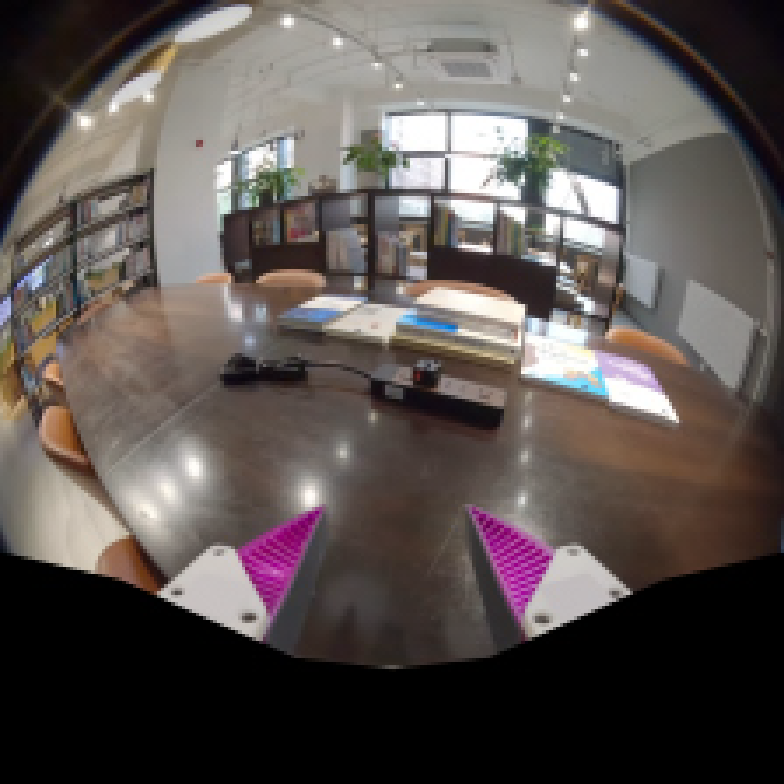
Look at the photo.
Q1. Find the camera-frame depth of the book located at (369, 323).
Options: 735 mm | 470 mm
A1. 735 mm

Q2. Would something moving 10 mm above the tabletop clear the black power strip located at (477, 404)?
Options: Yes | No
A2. No

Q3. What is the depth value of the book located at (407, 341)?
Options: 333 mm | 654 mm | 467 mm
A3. 654 mm

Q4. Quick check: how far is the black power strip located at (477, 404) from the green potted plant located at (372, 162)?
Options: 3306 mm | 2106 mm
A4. 2106 mm

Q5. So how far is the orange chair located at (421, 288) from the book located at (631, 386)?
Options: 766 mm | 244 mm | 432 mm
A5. 766 mm

